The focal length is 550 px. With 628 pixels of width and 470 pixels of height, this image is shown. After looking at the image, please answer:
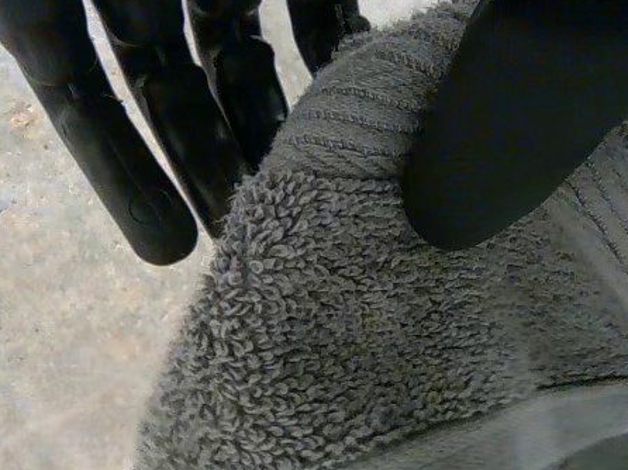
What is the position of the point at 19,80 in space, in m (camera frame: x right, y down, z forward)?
(-0.298, -0.156, 0.555)

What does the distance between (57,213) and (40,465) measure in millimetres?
289

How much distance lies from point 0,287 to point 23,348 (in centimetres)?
7.1

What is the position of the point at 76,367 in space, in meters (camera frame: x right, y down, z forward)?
(-0.267, 0.150, 0.610)

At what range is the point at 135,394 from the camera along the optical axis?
25.21 inches

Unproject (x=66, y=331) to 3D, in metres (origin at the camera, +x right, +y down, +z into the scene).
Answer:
(-0.274, 0.107, 0.601)

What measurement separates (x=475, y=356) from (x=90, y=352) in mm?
602

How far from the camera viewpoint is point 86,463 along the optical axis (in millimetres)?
628

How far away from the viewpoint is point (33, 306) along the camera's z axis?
58.5 cm

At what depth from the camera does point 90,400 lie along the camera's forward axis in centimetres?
62.0

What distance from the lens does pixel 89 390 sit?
618 millimetres

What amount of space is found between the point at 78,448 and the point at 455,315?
0.651 meters

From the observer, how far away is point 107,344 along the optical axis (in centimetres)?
61.9

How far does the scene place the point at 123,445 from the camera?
0.642 meters

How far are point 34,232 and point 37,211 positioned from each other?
0.074 ft

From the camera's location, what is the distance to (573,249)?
93 mm

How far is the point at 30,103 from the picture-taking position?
0.561 meters
